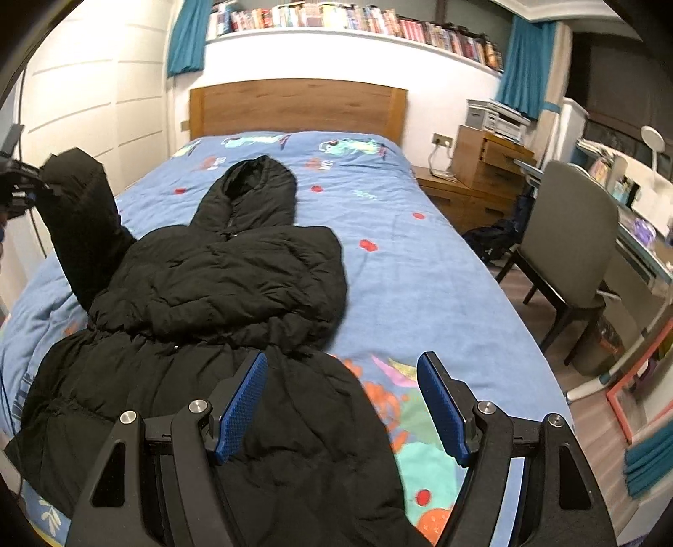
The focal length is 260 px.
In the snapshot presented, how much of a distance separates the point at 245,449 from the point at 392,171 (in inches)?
52.06

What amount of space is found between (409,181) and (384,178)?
146mm

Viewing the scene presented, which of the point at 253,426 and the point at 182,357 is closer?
the point at 253,426

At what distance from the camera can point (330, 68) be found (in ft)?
4.274

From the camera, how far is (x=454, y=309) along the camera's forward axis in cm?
45.8

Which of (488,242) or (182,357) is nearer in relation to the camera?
(182,357)

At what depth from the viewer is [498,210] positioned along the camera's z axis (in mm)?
1588

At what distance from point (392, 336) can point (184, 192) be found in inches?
35.47

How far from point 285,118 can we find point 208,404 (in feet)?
6.232

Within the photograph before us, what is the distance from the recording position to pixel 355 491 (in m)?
0.178

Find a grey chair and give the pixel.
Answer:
(568, 253)

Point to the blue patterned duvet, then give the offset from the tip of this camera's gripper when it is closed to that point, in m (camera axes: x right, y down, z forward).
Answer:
[404,269], offset (0.132, -0.072, 0.413)

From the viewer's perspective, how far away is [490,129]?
1.313 meters

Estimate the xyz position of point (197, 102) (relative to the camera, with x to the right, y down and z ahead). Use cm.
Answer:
(-105.7, -135.1, 131.5)

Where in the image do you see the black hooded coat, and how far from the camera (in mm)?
(218,294), 324 mm

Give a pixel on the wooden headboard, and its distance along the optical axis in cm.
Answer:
(295, 105), 144.2 cm

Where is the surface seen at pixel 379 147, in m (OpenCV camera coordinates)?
(0.215, -0.792, 1.316)

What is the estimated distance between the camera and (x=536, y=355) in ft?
1.258

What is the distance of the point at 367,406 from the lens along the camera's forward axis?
0.812 feet

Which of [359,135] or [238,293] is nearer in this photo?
[238,293]

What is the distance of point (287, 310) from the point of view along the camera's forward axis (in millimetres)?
335
